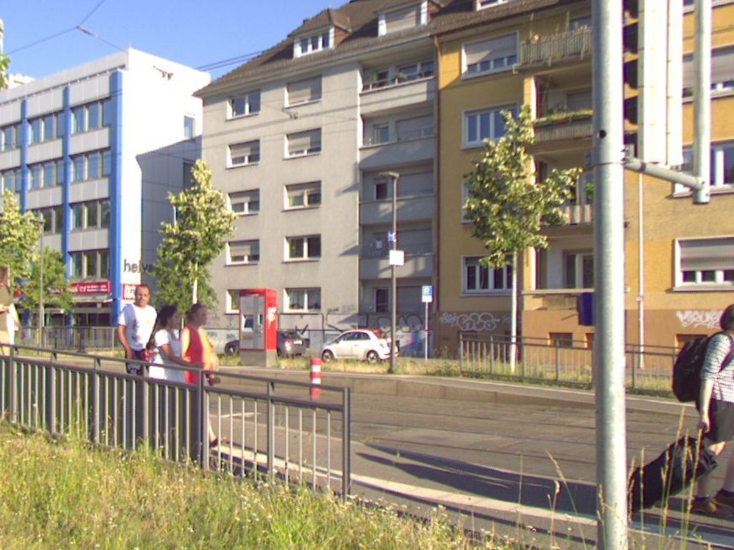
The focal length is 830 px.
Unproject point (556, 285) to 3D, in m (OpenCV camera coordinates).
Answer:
(7.86, 0.46, 37.73)

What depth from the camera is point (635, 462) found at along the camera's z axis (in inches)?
361

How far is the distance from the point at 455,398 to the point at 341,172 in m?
28.9

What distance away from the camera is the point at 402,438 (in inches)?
411

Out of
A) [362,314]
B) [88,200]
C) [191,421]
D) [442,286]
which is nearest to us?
[191,421]

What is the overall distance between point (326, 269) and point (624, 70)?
39035 millimetres

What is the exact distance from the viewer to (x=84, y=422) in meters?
7.13

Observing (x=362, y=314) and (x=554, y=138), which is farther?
(x=362, y=314)

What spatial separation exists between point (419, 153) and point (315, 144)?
6.41m

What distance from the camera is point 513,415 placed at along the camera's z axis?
545 inches

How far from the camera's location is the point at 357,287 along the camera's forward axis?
141 ft

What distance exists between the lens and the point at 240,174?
4729 cm

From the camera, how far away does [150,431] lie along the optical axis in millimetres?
7051

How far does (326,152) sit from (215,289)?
10.3 metres

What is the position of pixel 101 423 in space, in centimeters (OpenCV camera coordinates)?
(-244, 134, 739)

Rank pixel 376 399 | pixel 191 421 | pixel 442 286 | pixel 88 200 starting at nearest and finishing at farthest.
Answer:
pixel 191 421 < pixel 376 399 < pixel 442 286 < pixel 88 200

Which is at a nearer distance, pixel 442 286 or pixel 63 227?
pixel 442 286

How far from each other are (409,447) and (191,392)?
354 cm

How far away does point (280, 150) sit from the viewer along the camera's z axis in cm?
4586

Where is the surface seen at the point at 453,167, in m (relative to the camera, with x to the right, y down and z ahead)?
(3.85, -4.86, 40.54)

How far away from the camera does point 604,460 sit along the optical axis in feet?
30.4

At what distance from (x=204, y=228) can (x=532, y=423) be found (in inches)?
574

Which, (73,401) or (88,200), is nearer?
(73,401)
